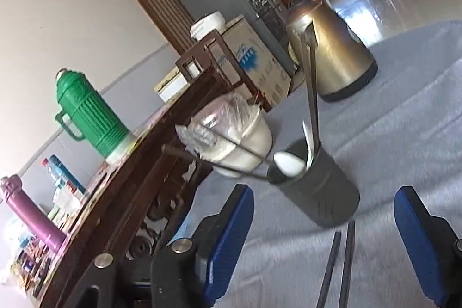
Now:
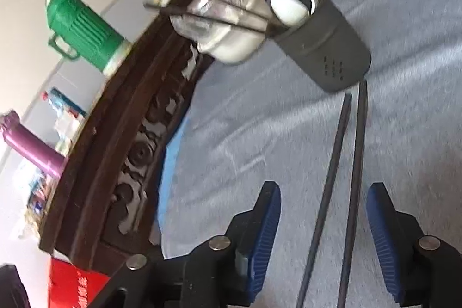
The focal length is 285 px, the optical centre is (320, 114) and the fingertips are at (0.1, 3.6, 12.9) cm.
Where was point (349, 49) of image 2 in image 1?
[340, 194]
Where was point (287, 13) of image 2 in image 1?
[286, 165]
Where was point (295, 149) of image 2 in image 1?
[290, 275]
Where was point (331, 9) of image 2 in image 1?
[325, 159]
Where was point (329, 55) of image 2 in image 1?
[322, 200]
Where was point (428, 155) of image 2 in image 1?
[403, 289]
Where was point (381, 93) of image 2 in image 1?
[366, 233]
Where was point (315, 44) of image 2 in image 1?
[311, 193]
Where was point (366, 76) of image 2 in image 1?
[354, 216]
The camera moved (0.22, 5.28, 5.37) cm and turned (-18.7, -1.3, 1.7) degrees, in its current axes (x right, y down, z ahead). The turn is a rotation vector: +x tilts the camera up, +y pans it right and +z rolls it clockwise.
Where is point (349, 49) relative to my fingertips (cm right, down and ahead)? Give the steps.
Match in image 1: (340, 194)
Lens distortion: too large to triangulate
Depth ≈ 29.9 cm
Right of the camera ≈ 3.1 cm
Down from the camera ≈ -7.0 cm
From the fingertips = (right, down, depth) - fingertips = (3.1, -7.0, 29.9) - (0.1, 3.6, 12.9) = (3.0, -10.6, 17.0) cm
Between the fingers? no
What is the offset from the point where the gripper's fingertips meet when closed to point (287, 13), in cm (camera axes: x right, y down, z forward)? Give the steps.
Match in image 1: (286, 165)
Lens distortion: too large to triangulate
Depth ≈ 25.6 cm
Right of the camera ≈ -3.2 cm
Down from the camera ≈ -9.6 cm
From the fingertips = (right, down, depth) - fingertips = (-3.2, -9.6, 25.6) - (0.1, 3.6, 12.9) = (-3.3, -13.2, 12.7) cm
Between the fingers? no
